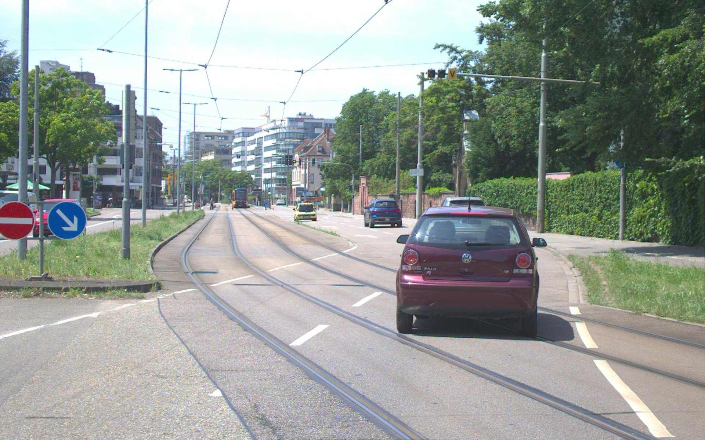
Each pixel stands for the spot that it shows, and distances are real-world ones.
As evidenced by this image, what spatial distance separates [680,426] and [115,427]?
3802 mm

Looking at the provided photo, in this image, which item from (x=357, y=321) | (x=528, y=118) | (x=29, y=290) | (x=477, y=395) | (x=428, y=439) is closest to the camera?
(x=428, y=439)

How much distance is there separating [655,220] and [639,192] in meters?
1.98

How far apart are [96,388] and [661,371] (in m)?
5.15

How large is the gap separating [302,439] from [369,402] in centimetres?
167

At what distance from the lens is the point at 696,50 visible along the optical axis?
28.2m

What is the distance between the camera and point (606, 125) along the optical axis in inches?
1377

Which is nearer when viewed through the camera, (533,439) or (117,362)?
(533,439)

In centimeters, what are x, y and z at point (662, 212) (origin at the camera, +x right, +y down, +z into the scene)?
(1025, -9, 4128)

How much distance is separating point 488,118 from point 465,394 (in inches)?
2455

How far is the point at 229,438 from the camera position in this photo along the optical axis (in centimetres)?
790

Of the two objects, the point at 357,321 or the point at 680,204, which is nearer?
the point at 357,321

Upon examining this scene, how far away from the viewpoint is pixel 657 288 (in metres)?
19.1

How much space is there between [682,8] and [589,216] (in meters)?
15.3

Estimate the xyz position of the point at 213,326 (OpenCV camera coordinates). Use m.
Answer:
(-1.60, 1.29, 14.66)

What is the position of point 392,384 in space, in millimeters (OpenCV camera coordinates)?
(345, 1377, 10300)

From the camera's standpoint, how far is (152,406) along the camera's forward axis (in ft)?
29.6

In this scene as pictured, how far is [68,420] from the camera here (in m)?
8.40

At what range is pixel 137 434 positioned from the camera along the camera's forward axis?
792cm

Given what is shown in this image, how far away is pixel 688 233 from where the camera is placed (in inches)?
1521

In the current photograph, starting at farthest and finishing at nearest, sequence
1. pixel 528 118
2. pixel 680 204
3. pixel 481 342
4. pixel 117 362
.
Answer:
pixel 528 118 → pixel 680 204 → pixel 481 342 → pixel 117 362

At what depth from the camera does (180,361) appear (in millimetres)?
11604
